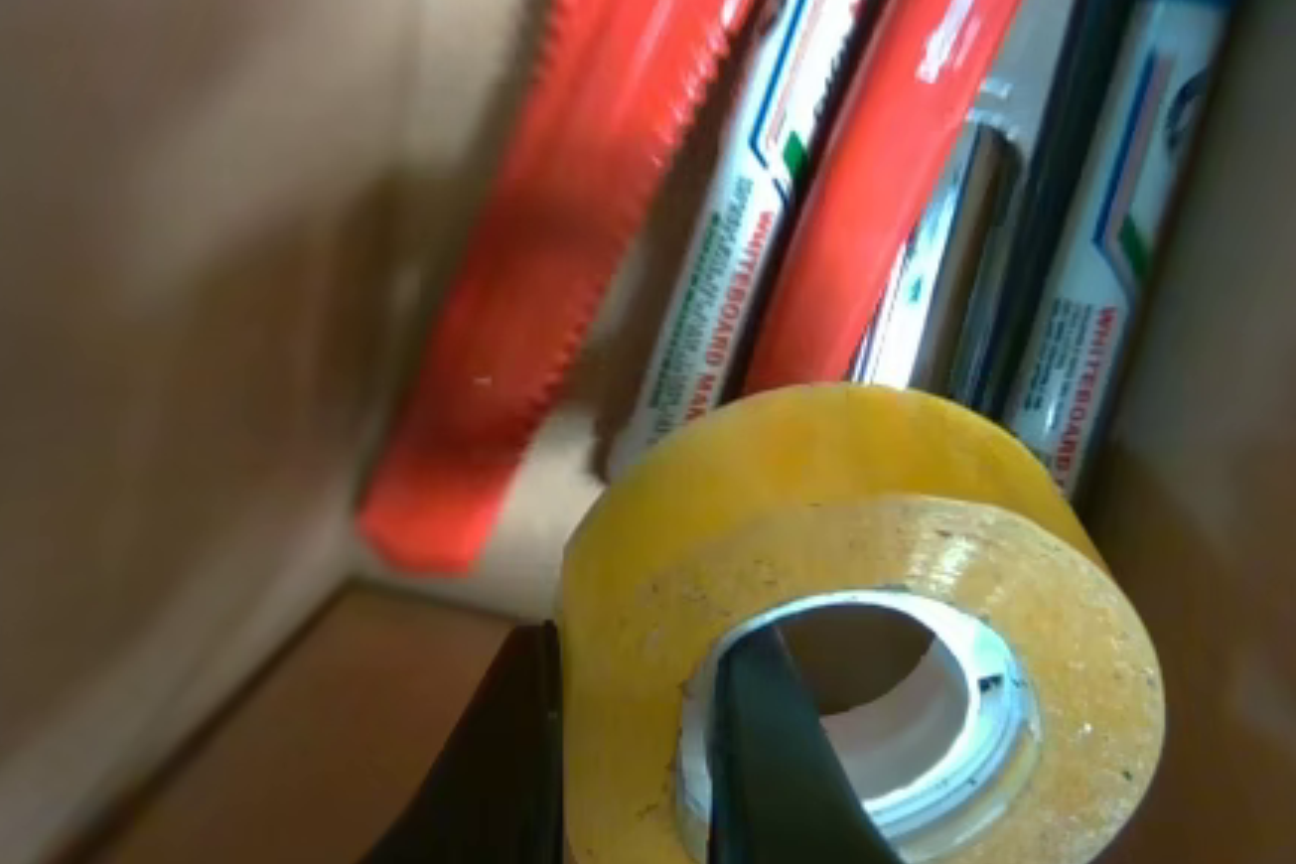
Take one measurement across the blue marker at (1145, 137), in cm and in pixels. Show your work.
Actual span ≈ 1.5 cm
Edges: (1099, 124), (1190, 151)
Span in pixels = √((1190 - 1099)² + (151 - 124)²) = 95 px
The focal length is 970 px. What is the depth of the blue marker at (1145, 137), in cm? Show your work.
Depth = focal length · actual span / span in pixels = 970 · 1.5 / 95 = 15.3 cm
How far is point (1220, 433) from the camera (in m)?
0.133
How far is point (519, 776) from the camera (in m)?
0.066
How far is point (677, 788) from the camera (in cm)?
8.5
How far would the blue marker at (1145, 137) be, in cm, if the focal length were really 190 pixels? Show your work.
Depth = focal length · actual span / span in pixels = 190 · 1.5 / 95 = 3.0 cm
